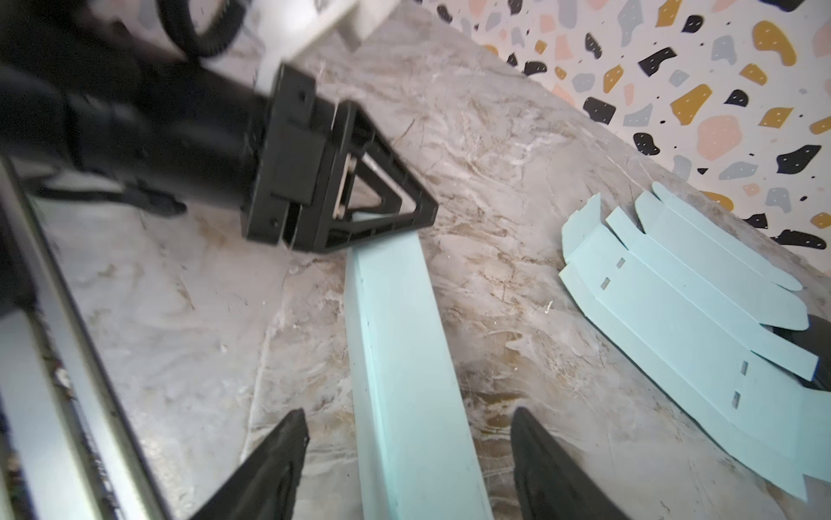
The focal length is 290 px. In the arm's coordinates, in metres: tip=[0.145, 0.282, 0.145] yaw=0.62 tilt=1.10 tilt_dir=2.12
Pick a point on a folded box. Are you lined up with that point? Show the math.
Folded box: pixel (405, 360)
Where the gripper would land, going straight down: (395, 435)
Gap right in the image ~ 0.004 m
Gap up in the image ~ 0.028 m
Image right, in the arm's axes = (cos(yaw), sin(yaw)) = (cos(0.62), sin(0.62)) = (0.814, 0.581)
Image up, in the arm's axes = (-sin(yaw), cos(yaw)) = (-0.581, 0.814)
Move = gap right * image right + gap up * image up = 0.004 * (0.814, 0.581) + 0.028 * (-0.581, 0.814) = (-0.013, 0.025) m
New position = tip + move = (0.145, 0.282) + (-0.013, 0.025) = (0.132, 0.307) m
Distance to move = sqrt((-0.013)**2 + 0.025**2) = 0.028 m
Lined up (within 0.02 m)? 0.028 >= 0.02, so no
